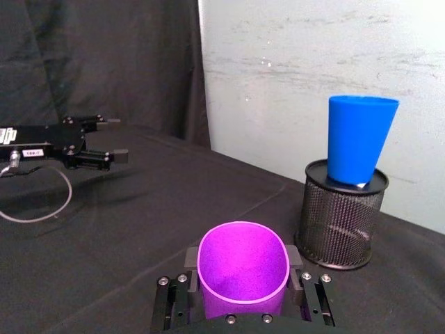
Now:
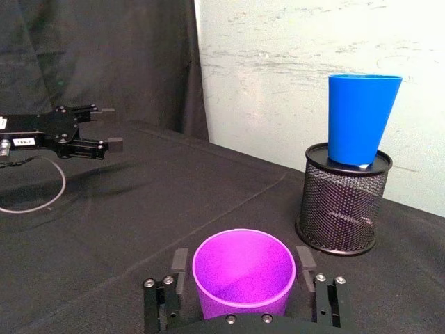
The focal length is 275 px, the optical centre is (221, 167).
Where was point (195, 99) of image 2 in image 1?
[197, 105]
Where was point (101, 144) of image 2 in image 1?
[107, 156]
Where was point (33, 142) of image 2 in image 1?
[42, 154]
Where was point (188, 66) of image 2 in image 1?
[191, 72]
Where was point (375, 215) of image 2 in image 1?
[371, 231]
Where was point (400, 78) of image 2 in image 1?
[397, 103]
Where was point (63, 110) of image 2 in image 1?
[70, 121]
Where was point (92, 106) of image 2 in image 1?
[98, 117]
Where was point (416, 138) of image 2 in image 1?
[415, 150]
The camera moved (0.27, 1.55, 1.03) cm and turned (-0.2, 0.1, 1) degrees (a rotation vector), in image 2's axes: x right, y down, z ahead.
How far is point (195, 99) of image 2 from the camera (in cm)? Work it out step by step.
Match in image 1: (197, 105)
Lens distortion: small
With the camera's turn undone = (197, 105) rotated by (0.2, -0.1, -1) degrees = (195, 104)
Shift in y = 104 - 99 = 5 px, too small to triangulate
Estimated depth ~ 99.7 cm
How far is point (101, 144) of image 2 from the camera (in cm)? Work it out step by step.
Match in image 1: (107, 156)
Lens distortion: small
With the camera's turn undone = (107, 156) rotated by (0.2, -0.1, -1) degrees = (106, 157)
Shift in y = 157 - 144 = 13 px
Pixels from centre = 157 - 167 = -10 px
Depth = (focal length * move down - pixels from centre * move ahead) / shift = (275 * 1.55 - (-10) * 1.03) / 13 = (426.25 - (-10.3)) / 13 = 436.55 / 13 = 33.6 cm
